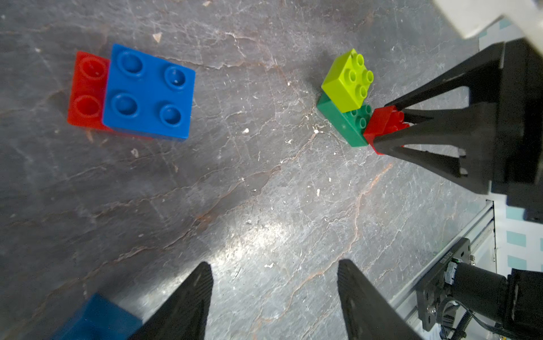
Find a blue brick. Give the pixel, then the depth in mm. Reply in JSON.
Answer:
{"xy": [148, 91], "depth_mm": 82}

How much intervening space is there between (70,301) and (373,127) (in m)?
0.236

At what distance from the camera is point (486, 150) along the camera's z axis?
0.111m

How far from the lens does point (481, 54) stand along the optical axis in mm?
125

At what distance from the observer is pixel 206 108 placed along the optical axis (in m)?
0.131

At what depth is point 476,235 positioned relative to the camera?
42.6cm

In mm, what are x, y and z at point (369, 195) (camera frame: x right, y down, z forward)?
(113, 33, 224)

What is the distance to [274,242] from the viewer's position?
158 mm

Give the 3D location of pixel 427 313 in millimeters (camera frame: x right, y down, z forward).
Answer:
(230, 206, 282)

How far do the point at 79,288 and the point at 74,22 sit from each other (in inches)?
5.10

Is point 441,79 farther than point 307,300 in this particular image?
No

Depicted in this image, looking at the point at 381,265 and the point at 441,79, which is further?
the point at 381,265

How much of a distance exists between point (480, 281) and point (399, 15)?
0.385 meters

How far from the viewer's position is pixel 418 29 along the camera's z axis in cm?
28.6

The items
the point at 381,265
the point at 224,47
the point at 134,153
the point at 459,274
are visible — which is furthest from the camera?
the point at 459,274

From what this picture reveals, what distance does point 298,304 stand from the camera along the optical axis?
17.1 cm

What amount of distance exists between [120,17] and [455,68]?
22.1cm

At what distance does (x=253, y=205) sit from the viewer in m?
0.149
